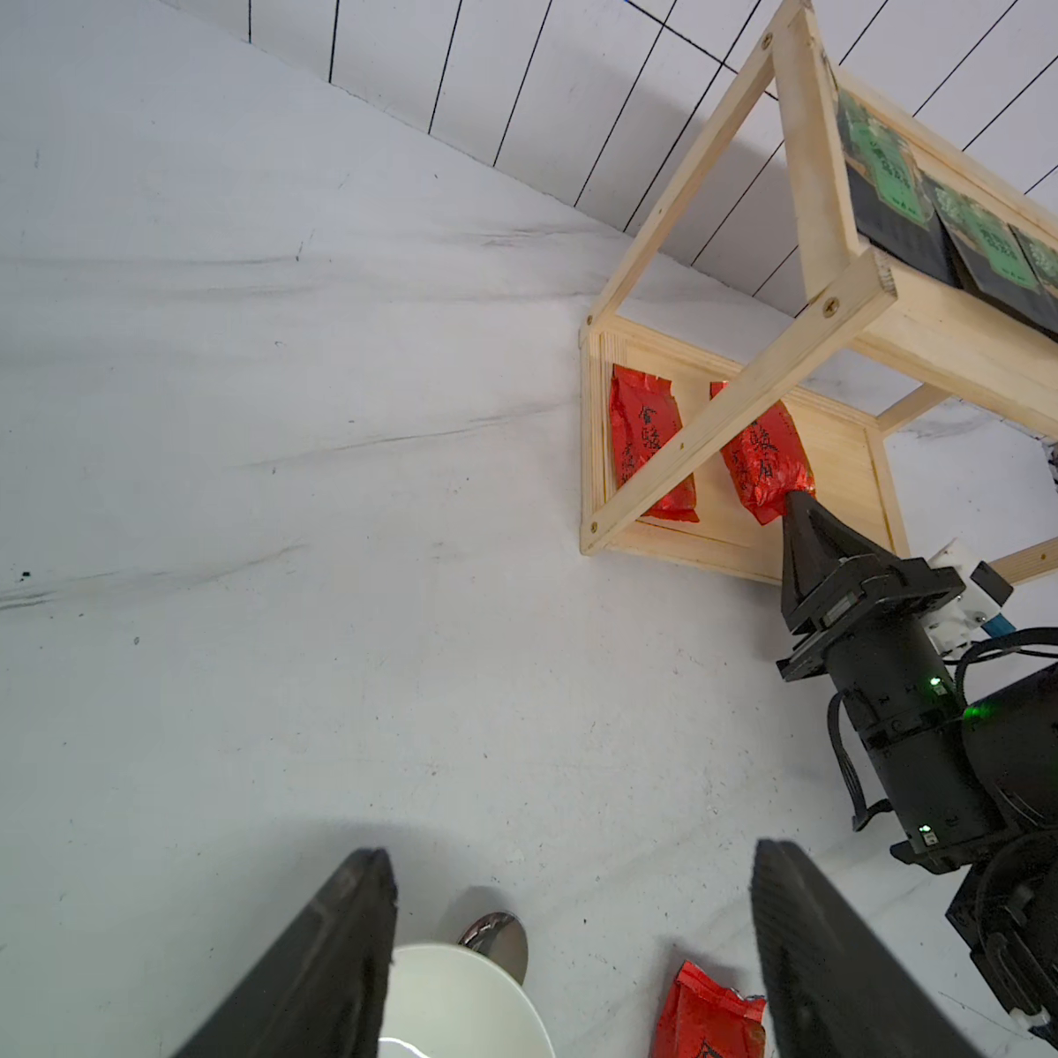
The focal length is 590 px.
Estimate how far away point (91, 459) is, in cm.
28.0
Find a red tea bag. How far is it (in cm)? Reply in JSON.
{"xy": [708, 1024], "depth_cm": 28.9}
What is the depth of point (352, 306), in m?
0.376
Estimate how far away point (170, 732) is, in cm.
25.5
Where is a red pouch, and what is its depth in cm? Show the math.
Location: (767, 461)
Endpoints: (733, 482), (802, 447)
Size in pixels = √((802 - 733)² + (482 - 447)²) = 77 px
Physical size ≈ 5.5 cm
Depth = focal length × physical size / size in pixels = 590 × 5.5 / 77 = 42.1 cm
